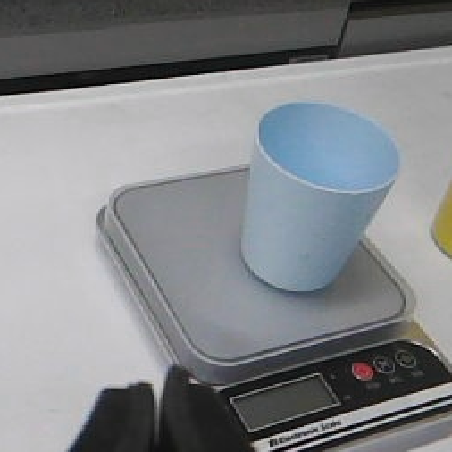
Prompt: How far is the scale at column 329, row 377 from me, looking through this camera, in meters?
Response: About 0.459 m from the camera.

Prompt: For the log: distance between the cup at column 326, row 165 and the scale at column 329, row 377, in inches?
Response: About 4.5 in.

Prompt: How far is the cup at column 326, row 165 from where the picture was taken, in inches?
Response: The depth is 18.9 in.

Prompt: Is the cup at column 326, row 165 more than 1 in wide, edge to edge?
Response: Yep.

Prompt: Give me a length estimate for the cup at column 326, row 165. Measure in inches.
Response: Best guess, 3.9 in.

